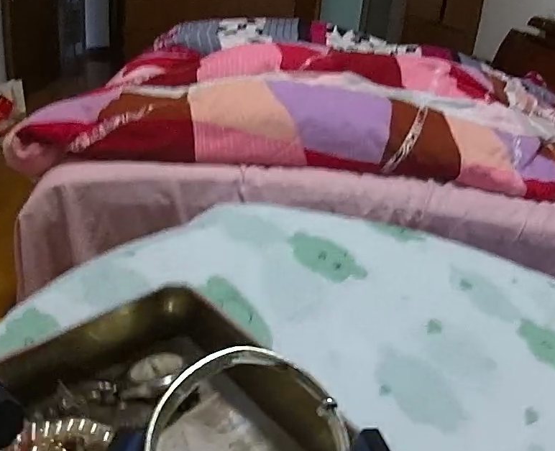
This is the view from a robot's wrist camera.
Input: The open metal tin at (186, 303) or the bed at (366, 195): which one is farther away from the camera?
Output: bed
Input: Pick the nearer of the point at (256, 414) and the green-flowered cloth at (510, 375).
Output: point at (256, 414)
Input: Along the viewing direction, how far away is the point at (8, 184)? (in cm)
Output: 172.9
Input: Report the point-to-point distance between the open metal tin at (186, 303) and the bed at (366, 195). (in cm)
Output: 65.3
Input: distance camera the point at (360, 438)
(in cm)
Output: 10.4
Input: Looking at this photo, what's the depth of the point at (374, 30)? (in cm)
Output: 336.1
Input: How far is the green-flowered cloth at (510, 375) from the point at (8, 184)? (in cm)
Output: 202.9
